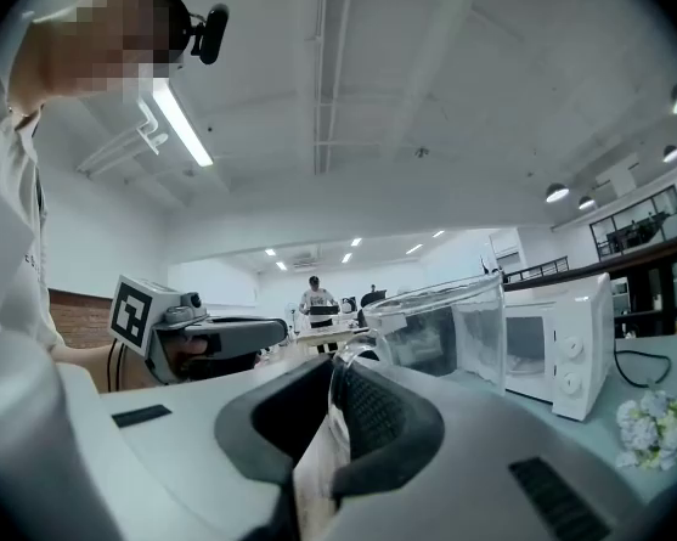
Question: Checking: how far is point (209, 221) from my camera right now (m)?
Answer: About 2.73 metres from the camera.

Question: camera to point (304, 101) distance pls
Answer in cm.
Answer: I'd estimate 163 centimetres.

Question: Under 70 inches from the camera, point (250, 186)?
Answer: No

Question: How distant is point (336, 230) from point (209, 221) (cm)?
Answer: My estimate is 219 centimetres.

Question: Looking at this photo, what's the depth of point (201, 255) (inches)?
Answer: It's about 105 inches away.

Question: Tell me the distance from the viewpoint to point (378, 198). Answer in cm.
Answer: Approximately 300 centimetres.

